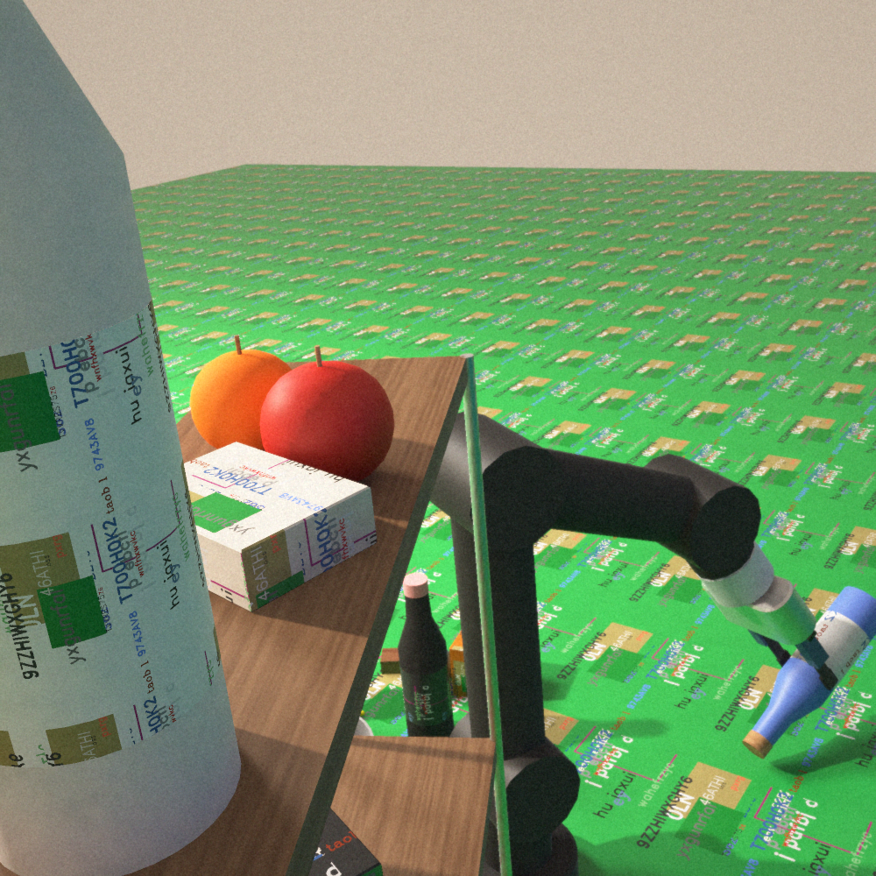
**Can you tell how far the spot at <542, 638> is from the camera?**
approximately 1.51 metres

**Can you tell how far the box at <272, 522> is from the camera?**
approximately 0.42 metres

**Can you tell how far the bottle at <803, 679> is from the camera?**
approximately 1.21 metres

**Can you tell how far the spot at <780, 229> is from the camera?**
approximately 3.86 metres

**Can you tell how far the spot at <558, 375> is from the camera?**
approximately 2.57 metres

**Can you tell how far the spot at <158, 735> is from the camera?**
approximately 0.28 metres

